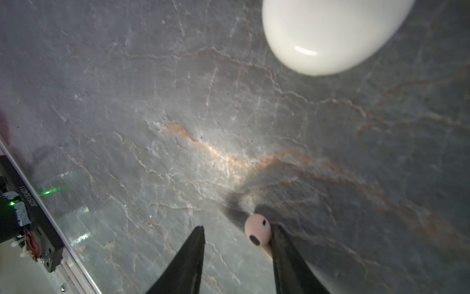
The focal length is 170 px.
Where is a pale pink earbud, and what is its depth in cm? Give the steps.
Pixel: (257, 225)
Edges: (246, 235), (269, 224)
Span in pixels = sqrt((269 - 246)^2 + (235 - 224)^2) = 25 px
Real span: about 1.4 cm
Distance = focal length * real span / span in pixels = 170 * 1.4 / 25 = 9.5 cm
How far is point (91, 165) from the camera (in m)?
0.170
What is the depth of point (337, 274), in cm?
8.6
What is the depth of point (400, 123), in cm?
6.7
